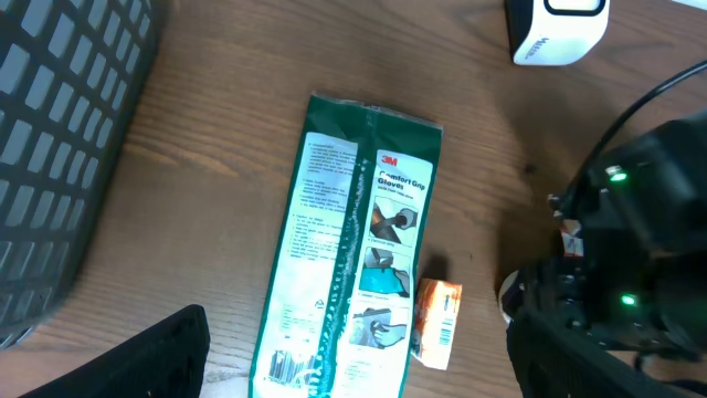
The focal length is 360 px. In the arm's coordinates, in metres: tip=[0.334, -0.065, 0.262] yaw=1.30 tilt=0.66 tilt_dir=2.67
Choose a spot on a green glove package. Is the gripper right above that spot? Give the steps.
Green glove package: pixel (333, 346)
Where the gripper would land: (315, 285)
Error right in the picture ≈ 0.017 m
Error up in the picture ≈ -0.052 m
Picture right, in the arm's axes = (cos(yaw), sin(yaw)) = (cos(1.30), sin(1.30)) = (0.267, 0.964)
Picture up, in the arm's axes = (-sin(yaw), cos(yaw)) = (-0.964, 0.267)
Move = error right × picture right + error up × picture up = 0.017 × (0.267, 0.964) + (-0.052) × (-0.964, 0.267) = (0.055, 0.003) m
Target = tip + move = (0.334, -0.065) + (0.055, 0.003) = (0.389, -0.062) m
Distance to move = √(0.055² + 0.003²) = 0.055 m
Lined up (within 0.02 m)? 0.055 ≥ 0.02, so no
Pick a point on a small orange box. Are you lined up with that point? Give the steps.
Small orange box: pixel (438, 303)
Where the gripper would land: (315, 285)
Error right in the picture ≈ 0.109 m
Error up in the picture ≈ -0.015 m
Picture right, in the arm's axes = (cos(yaw), sin(yaw)) = (cos(1.30), sin(1.30)) = (0.267, 0.964)
Picture up, in the arm's axes = (-sin(yaw), cos(yaw)) = (-0.964, 0.267)
Move = error right × picture right + error up × picture up = 0.109 × (0.267, 0.964) + (-0.015) × (-0.964, 0.267) = (0.044, 0.101) m
Target = tip + move = (0.334, -0.065) + (0.044, 0.101) = (0.378, 0.036) m
Distance to move = √(0.044² + 0.101²) = 0.110 m
Lined up (within 0.02 m)? 0.110 ≥ 0.02, so no
